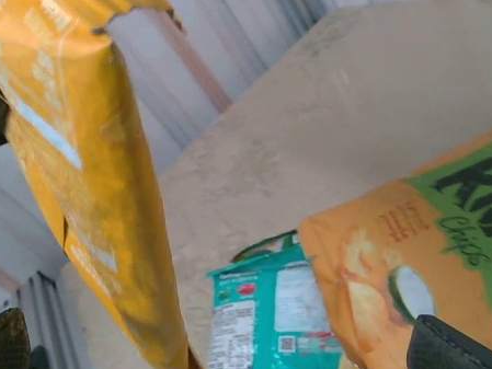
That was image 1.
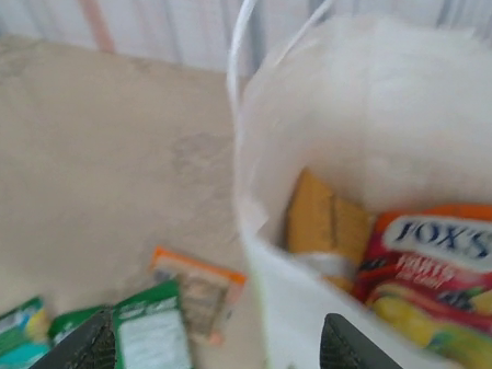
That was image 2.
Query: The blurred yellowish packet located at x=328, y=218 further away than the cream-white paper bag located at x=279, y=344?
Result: Yes
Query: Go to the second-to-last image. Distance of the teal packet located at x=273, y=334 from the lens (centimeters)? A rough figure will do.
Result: Roughly 34 cm
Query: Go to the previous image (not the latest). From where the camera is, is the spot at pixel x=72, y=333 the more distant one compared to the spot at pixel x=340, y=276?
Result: Yes
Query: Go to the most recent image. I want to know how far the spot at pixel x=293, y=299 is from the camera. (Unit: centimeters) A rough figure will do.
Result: Roughly 20 cm
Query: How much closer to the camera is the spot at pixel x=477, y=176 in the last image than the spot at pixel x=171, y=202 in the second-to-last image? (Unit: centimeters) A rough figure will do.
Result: 35 cm
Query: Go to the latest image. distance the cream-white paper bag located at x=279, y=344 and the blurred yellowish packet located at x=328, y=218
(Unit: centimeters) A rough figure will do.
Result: Roughly 12 cm
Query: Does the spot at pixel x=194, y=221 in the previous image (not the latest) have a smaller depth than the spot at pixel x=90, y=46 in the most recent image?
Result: Yes
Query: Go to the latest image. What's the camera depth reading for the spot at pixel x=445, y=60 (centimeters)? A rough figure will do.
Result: Roughly 27 cm
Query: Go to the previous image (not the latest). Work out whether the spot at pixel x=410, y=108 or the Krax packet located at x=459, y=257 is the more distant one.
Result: The spot at pixel x=410, y=108
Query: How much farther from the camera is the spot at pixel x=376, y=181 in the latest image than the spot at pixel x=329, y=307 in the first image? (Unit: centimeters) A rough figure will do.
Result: 7 cm
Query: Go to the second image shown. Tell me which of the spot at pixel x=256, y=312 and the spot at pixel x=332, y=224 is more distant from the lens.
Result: The spot at pixel x=256, y=312
